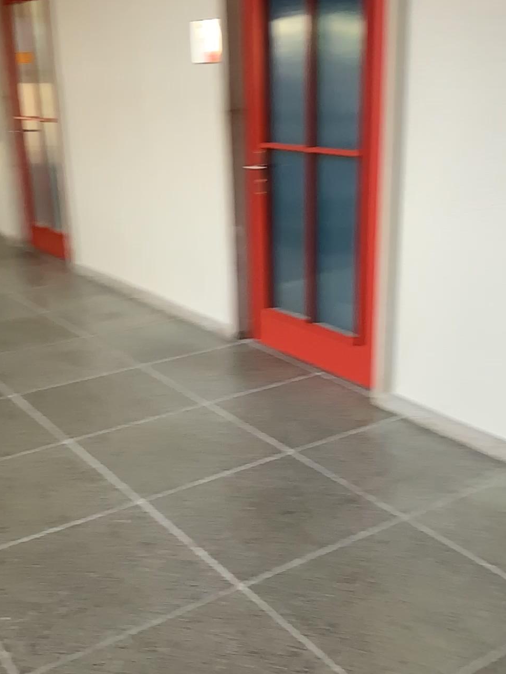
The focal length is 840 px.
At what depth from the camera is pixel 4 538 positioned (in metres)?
2.84

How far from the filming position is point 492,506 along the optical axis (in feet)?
9.70

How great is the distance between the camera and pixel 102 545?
109 inches

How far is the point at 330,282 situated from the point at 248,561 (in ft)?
6.27

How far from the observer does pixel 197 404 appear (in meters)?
3.97

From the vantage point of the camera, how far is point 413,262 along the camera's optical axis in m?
3.62

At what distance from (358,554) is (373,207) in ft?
5.70

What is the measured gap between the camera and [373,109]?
12.1ft

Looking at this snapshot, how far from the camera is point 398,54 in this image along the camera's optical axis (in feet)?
11.7

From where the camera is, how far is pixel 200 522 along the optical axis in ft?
9.50

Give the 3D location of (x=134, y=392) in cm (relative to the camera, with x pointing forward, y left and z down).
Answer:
(412, 58, 27)

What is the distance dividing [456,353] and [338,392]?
75cm

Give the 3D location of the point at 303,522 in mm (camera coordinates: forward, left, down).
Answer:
(2879, -174, 643)

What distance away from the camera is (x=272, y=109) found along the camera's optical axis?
4393mm

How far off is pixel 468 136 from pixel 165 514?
5.97 feet

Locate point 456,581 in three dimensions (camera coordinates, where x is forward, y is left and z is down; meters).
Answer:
(2.51, -0.62, 0.75)

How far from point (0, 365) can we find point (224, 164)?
165 centimetres
